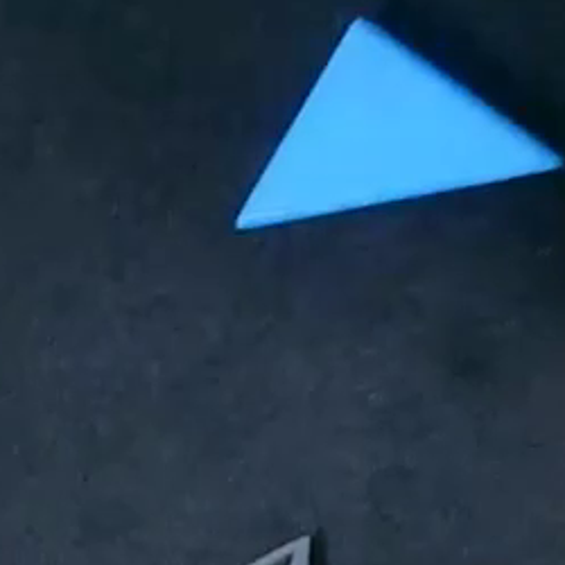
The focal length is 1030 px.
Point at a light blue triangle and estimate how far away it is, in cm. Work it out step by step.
Position in the image: (387, 132)
Endpoints: (366, 24), (399, 197)
Size in pixels = sqrt((399 - 366)^2 + (197 - 24)^2) = 176 px
Physical size ≈ 2.3 cm
Depth = focal length * physical size / size in pixels = 1030 * 2.3 / 176 = 13.5 cm
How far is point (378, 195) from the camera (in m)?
0.143
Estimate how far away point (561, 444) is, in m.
0.148
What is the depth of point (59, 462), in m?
0.174
